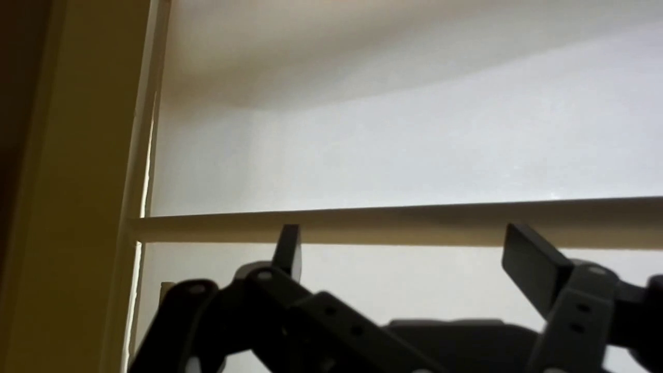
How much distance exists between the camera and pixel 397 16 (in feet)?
0.798

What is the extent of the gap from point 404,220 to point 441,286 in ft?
0.132

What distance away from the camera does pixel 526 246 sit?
0.142 meters

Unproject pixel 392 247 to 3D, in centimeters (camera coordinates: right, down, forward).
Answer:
(3.4, 3.4, 22.0)

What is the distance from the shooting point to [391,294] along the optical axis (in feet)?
0.717

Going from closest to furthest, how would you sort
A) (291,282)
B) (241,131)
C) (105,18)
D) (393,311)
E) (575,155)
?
(291,282) → (575,155) → (393,311) → (241,131) → (105,18)

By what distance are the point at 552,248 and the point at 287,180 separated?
6.81 inches

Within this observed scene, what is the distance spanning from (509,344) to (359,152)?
0.167 meters

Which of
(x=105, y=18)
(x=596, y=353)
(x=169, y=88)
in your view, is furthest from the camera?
(x=105, y=18)

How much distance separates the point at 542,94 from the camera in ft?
0.646

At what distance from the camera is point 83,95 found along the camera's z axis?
0.393m

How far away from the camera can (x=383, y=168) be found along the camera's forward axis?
0.762 feet

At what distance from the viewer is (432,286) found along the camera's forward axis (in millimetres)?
208

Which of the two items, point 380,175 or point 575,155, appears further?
point 380,175

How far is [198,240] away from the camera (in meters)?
0.291

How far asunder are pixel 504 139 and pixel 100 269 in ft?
1.126

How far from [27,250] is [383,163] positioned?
406mm

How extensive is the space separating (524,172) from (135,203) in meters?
0.306

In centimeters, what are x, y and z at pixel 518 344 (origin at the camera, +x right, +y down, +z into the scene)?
(4.3, 3.6, 8.8)

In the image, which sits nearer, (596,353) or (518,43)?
(596,353)

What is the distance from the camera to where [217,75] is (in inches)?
12.40

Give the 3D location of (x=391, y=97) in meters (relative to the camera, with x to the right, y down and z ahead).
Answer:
(0.036, -0.057, 0.237)

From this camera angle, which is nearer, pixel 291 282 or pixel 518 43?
pixel 291 282
